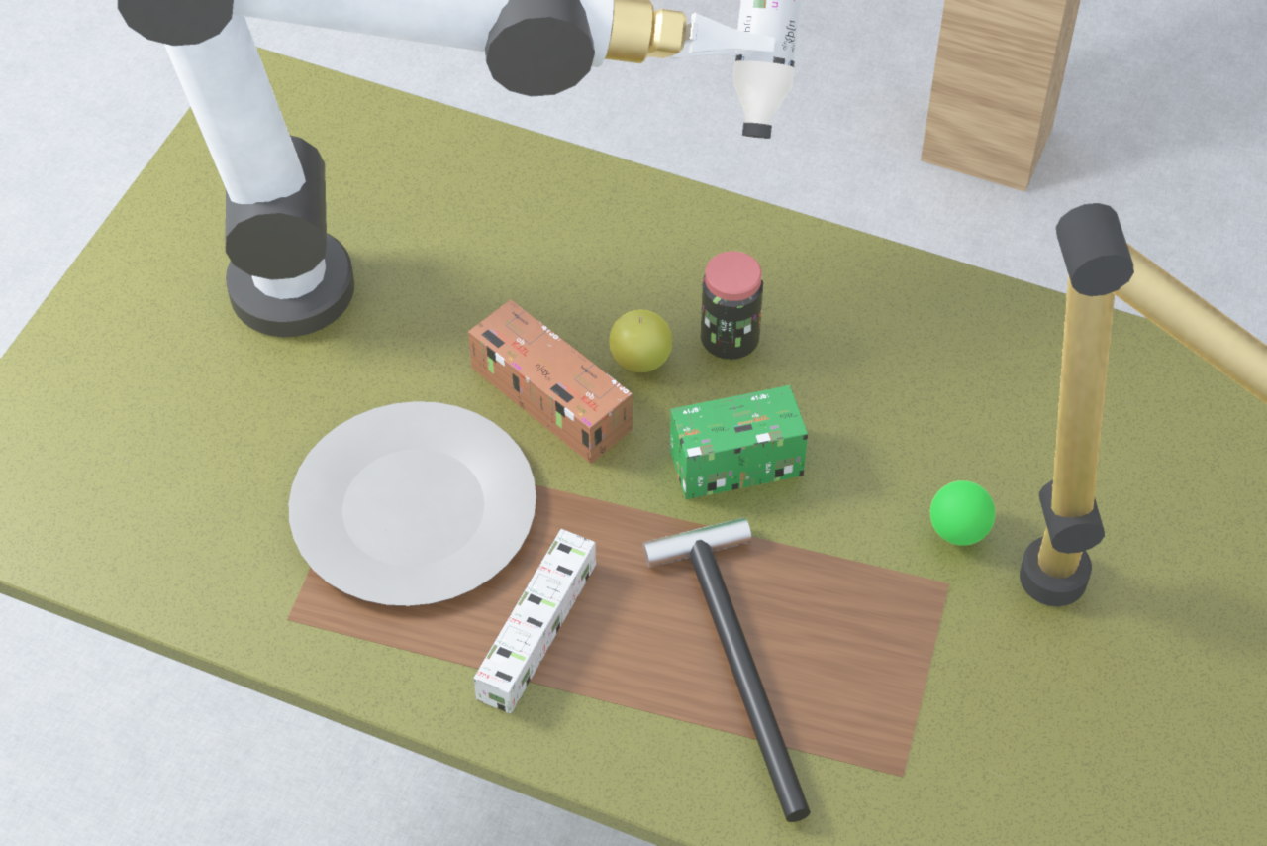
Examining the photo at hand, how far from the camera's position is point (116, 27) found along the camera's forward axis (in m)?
3.939

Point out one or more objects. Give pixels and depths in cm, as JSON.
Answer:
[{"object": "box", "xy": [551, 380], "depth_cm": 229.3}, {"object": "hammer", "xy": [735, 646], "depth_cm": 214.4}]

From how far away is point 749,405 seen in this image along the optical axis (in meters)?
2.260

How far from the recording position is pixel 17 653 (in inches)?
124.20

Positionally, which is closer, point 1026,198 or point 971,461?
point 971,461

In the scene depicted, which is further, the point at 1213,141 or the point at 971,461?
the point at 1213,141

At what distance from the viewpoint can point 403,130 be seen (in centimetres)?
260.4

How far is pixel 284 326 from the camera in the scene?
7.853ft

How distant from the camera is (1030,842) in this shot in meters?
2.046

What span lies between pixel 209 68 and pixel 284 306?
356 mm

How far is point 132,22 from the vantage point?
2034 millimetres

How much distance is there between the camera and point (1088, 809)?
6.780 feet

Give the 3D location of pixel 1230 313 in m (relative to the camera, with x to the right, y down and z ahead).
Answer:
(0.979, -0.179, 3.532)

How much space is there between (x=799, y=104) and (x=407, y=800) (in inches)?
58.55

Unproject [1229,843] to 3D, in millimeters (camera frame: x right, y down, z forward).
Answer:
(566, 399, 2045)

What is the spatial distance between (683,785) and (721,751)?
52 millimetres

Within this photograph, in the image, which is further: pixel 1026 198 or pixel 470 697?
pixel 1026 198

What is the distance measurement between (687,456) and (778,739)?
31.6 centimetres
